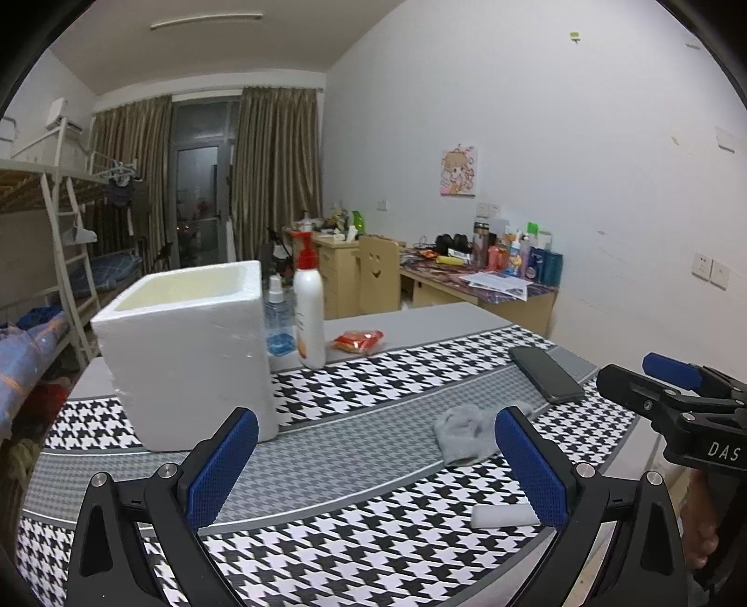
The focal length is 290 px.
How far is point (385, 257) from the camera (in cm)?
122.7
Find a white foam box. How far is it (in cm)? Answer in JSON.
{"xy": [187, 346], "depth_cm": 20.8}
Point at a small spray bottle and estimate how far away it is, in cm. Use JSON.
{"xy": [278, 318], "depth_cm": 43.9}
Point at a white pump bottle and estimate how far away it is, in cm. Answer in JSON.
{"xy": [309, 304], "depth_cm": 38.5}
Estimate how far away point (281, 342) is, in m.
0.46
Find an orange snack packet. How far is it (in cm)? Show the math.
Location: (358, 340)
Edges: (332, 343), (380, 342)
Apparent span = √((380 − 332)² + (343 − 342)²) = 48 px
True span ≈ 8.1 cm
Distance = focal length × true span ÷ apparent span = 290 × 8.1 ÷ 48 = 48.9 cm
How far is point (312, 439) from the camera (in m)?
0.29
